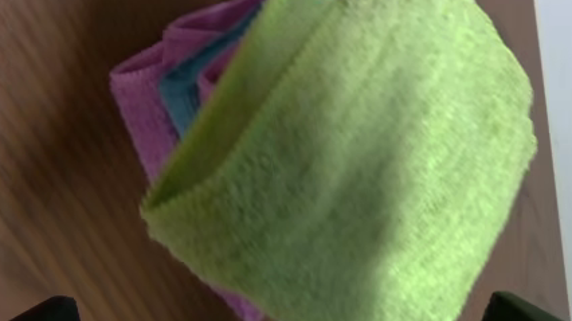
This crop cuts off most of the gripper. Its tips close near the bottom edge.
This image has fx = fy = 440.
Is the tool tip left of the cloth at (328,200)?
Yes.
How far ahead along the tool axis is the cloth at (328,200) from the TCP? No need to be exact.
Around 0.05 m to go.
